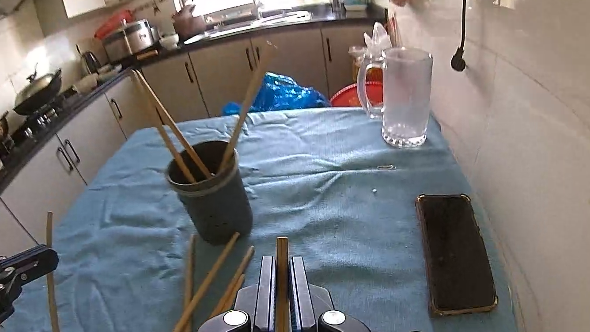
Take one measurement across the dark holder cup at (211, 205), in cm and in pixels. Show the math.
True span ≈ 12.3 cm
Endpoints: (196, 144), (221, 244)
Span in pixels = √((221 − 196)² + (244 − 144)²) = 103 px
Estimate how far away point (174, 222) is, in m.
0.36
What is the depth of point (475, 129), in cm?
46.6
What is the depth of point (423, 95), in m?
0.34
